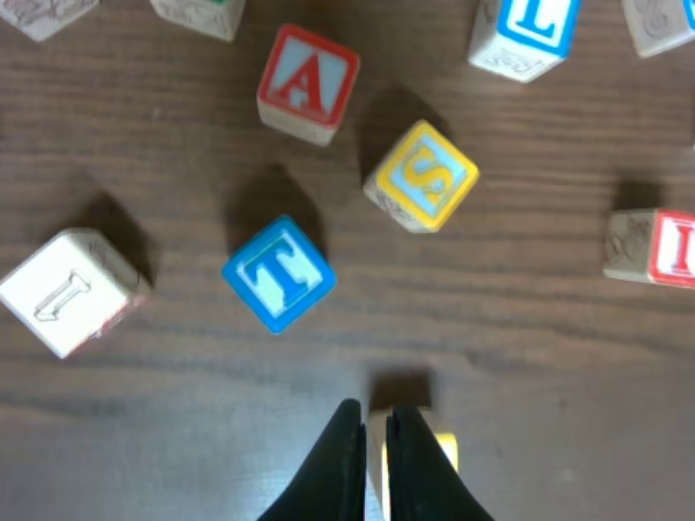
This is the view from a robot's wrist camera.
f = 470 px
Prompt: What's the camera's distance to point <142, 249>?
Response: 18.8 centimetres.

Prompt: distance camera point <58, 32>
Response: 18.1 centimetres.

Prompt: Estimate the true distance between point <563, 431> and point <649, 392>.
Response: 4.9 centimetres.

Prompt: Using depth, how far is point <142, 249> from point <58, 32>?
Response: 8.6 centimetres.

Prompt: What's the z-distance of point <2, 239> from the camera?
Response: 18.1 centimetres.

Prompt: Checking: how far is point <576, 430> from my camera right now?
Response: 21.9 centimetres.

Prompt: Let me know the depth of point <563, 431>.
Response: 21.8 centimetres.

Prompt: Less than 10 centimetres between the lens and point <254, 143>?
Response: No.

